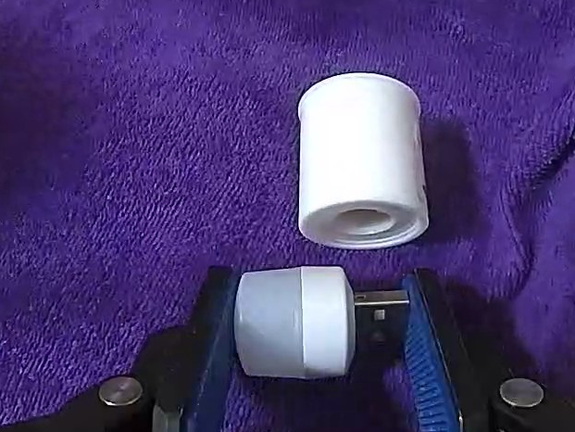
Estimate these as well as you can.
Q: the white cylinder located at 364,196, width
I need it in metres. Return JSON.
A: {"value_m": 0.026}
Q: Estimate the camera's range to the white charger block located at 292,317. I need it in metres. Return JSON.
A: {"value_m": 0.104}
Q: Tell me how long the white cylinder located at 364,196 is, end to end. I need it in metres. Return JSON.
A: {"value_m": 0.040}
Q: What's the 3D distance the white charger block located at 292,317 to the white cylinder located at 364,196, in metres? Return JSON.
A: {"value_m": 0.028}
